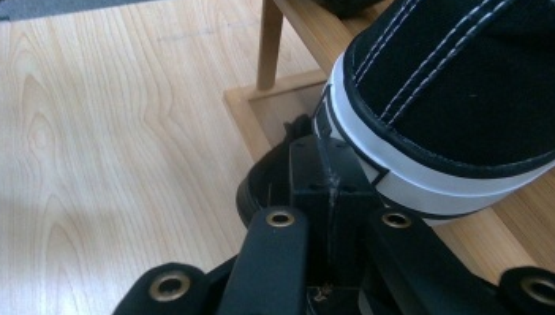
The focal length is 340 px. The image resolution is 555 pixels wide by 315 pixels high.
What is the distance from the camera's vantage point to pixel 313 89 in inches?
15.66

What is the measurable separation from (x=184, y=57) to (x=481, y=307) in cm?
40.9

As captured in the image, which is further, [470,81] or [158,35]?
[158,35]

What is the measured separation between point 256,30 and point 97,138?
23.8cm

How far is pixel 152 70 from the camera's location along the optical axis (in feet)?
1.287

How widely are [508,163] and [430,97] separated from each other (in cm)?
3.5

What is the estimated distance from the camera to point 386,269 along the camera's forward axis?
6.5 cm

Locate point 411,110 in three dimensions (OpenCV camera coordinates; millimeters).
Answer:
(47, -17, 118)

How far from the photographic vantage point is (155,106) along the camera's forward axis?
0.365m

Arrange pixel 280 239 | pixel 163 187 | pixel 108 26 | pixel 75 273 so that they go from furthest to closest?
1. pixel 108 26
2. pixel 163 187
3. pixel 75 273
4. pixel 280 239

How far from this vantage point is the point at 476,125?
0.109 metres

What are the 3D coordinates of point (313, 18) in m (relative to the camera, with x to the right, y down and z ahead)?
(0.018, -0.069, 0.169)

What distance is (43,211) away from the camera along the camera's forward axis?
294 mm

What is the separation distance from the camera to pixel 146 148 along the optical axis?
0.337 meters

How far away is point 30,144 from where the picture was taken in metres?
0.325

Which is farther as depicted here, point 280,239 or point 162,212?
point 162,212

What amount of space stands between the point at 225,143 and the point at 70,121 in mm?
155

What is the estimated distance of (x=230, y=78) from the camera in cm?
39.9

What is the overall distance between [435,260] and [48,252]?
0.307m

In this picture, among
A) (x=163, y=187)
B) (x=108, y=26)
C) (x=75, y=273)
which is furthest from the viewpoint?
(x=108, y=26)

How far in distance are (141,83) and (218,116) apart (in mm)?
97

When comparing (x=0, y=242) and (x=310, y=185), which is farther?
(x=0, y=242)

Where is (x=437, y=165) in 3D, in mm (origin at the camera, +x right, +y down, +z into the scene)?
(57, 3, 121)
